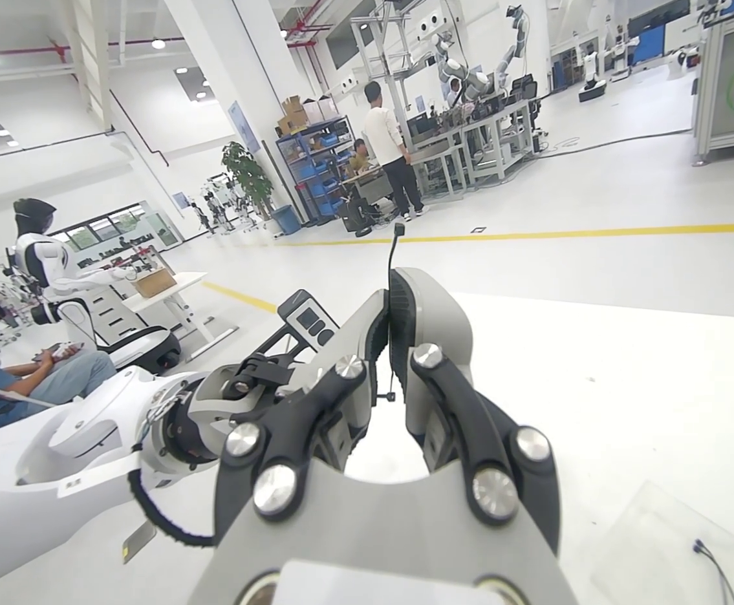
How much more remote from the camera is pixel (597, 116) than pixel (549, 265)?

2.13 metres.

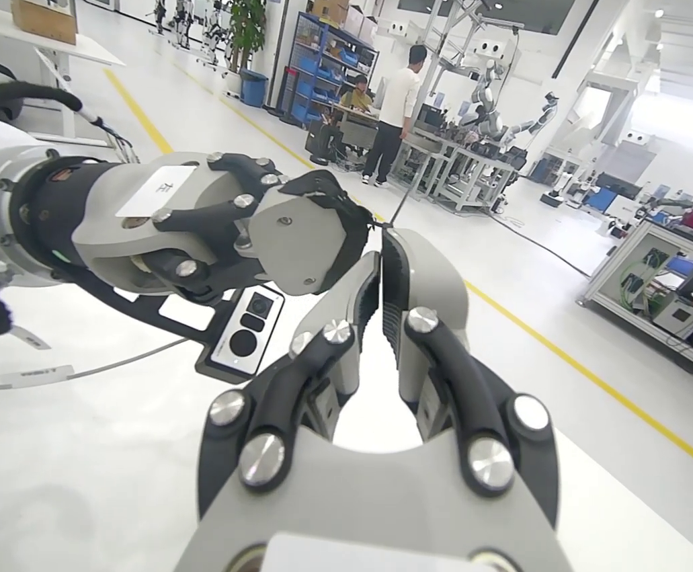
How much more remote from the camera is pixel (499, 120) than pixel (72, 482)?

3.06 metres.

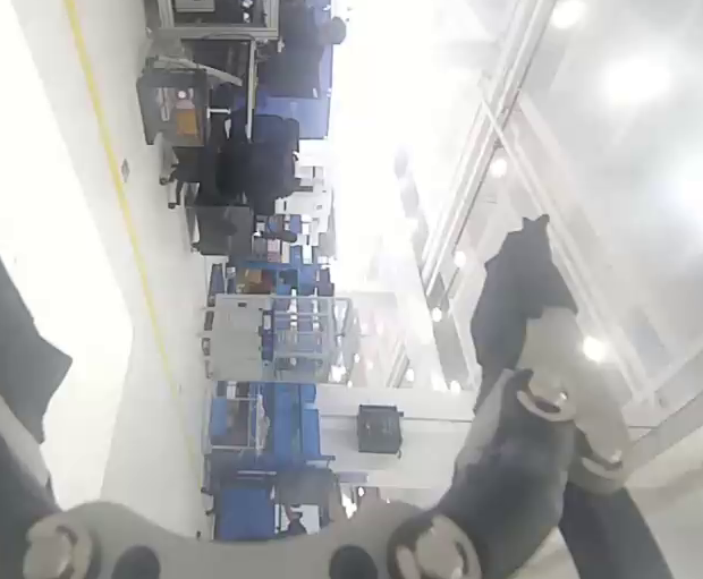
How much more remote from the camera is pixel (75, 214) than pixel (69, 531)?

0.53 metres.

